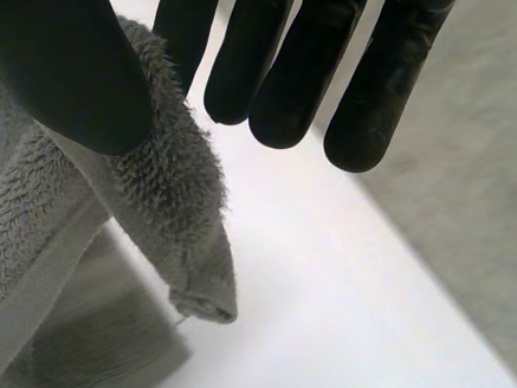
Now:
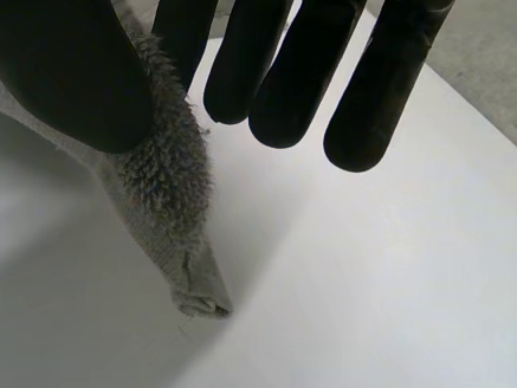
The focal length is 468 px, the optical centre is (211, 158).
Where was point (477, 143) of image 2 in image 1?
[465, 379]
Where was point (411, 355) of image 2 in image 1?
out of view
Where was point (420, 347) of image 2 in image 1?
out of view
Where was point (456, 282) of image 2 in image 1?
out of view
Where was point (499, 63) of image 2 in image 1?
[501, 295]
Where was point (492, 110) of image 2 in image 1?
[493, 336]
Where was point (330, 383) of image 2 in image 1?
out of view
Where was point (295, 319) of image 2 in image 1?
out of view
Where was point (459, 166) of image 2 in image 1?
out of view
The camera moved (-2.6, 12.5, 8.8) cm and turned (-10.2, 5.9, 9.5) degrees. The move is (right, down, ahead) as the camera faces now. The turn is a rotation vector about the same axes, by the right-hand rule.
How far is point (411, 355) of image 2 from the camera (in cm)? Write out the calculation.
Same point in image 1: out of view, so can't triangulate
Estimated depth ~ 23.7 cm
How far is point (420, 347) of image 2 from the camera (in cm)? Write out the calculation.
Same point in image 1: out of view, so can't triangulate
Estimated depth ~ 24.3 cm
